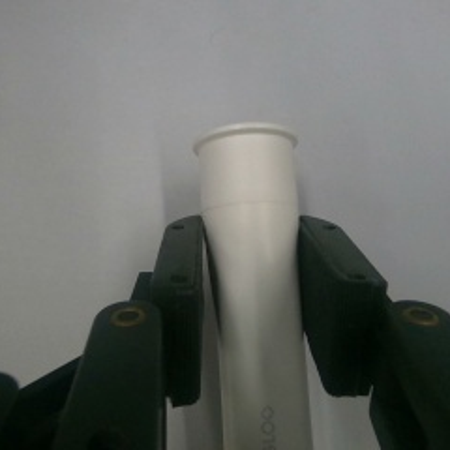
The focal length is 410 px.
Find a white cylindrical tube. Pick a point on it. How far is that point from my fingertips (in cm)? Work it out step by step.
Where the fingertips would meet: at (238, 248), depth ~ 11.2 cm
White cylindrical tube: at (248, 186), depth ~ 8.0 cm
Ahead = object depth - fingertip depth = 8.0 - 11.2 = -3.2 cm
Right of the fingertips ~ -0.1 cm
Down from the fingertips ~ -1.4 cm
Straight-line distance = sqrt(ahead**2 + right**2 + down**2) = sqrt((-3.2)**2 + (-0.1)**2 + (-1.4)**2) = 3.5 cm
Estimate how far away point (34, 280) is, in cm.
11.7
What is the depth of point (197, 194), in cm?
12.6
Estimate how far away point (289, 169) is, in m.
0.083
